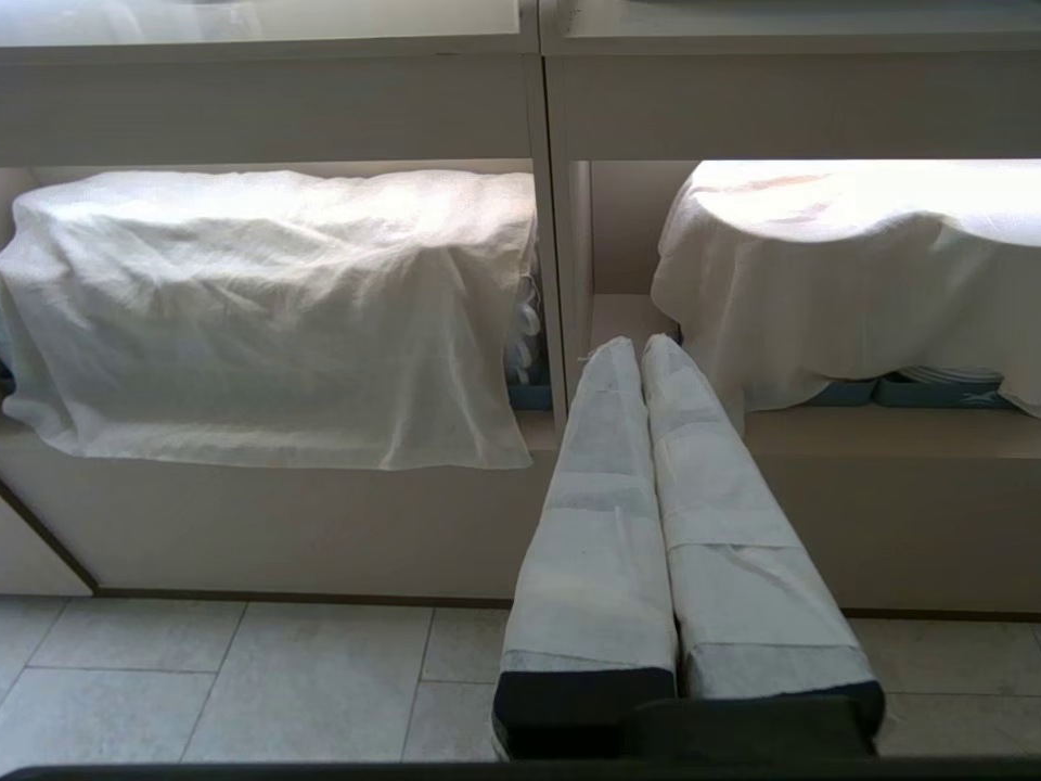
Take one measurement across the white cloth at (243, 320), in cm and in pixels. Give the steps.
Real size ~ 66.5 cm
Endpoints: (5, 320), (511, 320)
Apparent size = 511 - 5 = 506 px
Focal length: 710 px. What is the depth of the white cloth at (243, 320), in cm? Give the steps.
Depth = focal length * real size / apparent size = 710 * 66.5 / 506 = 93.3 cm
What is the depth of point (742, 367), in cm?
88.3
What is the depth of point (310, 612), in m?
1.194
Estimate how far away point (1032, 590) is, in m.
1.076
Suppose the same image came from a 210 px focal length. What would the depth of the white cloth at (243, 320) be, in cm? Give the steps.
Depth = focal length * real size / apparent size = 210 * 66.5 / 506 = 27.6 cm
